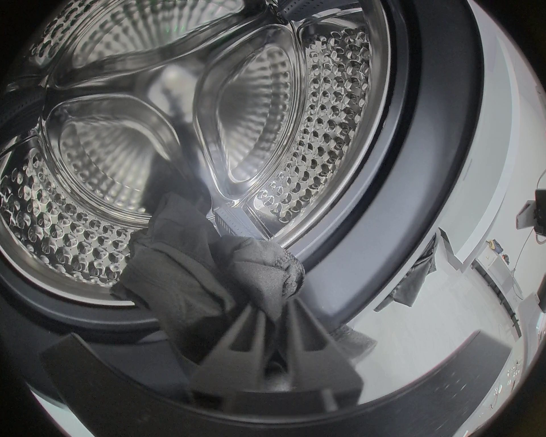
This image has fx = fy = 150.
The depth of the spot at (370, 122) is 9cm.
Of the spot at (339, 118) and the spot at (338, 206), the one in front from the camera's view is the spot at (338, 206).
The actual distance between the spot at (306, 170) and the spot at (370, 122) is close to 18cm.
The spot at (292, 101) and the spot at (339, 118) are 13cm apart.
